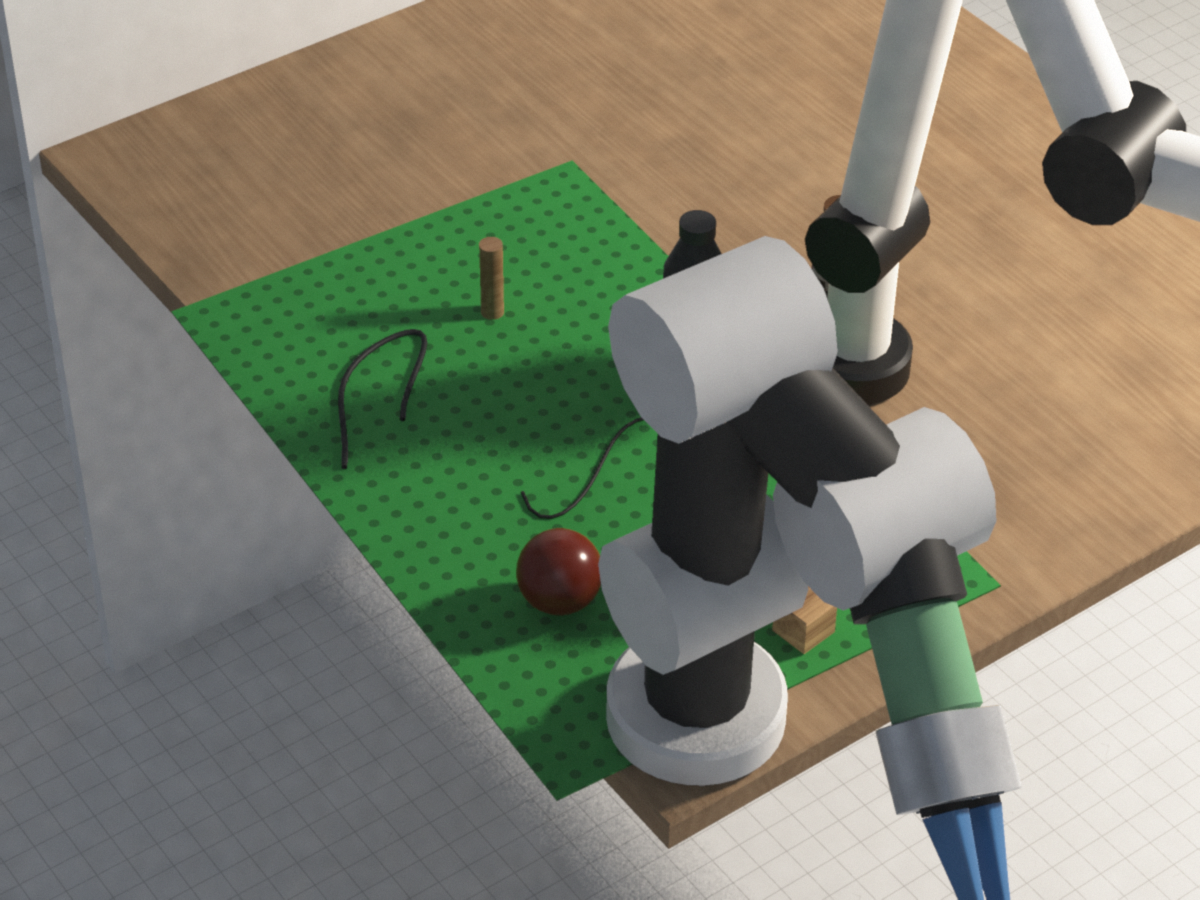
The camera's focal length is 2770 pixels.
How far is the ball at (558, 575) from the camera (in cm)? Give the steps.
True span ~ 6.5 cm
Edge pixels: (558, 528), (558, 614)
Apparent span = 614 - 528 = 86 px
Depth = focal length * true span / apparent span = 2770 * 6.5 / 86 = 209.4 cm
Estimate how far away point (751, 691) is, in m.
2.030
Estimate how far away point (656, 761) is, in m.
1.998
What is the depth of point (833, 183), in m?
2.528
